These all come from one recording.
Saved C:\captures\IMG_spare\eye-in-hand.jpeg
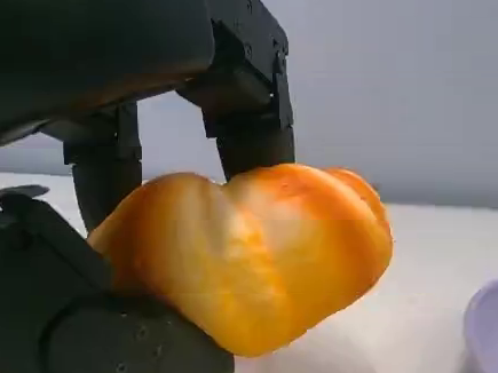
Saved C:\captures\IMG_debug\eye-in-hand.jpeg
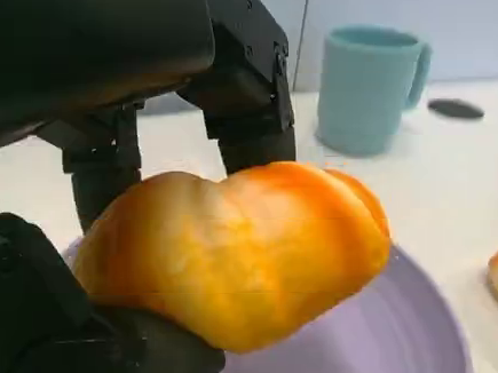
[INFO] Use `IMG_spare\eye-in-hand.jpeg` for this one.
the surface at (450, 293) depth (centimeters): 26.5
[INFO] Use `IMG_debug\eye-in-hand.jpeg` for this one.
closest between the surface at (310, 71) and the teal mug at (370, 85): teal mug at (370, 85)
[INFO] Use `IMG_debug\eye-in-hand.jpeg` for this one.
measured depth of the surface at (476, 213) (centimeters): 32.4
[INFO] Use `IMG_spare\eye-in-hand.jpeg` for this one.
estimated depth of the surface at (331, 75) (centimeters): 38.6
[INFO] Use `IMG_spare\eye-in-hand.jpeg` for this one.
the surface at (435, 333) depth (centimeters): 22.7
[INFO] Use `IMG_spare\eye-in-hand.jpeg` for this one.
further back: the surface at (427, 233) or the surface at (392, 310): surface at (427, 233)
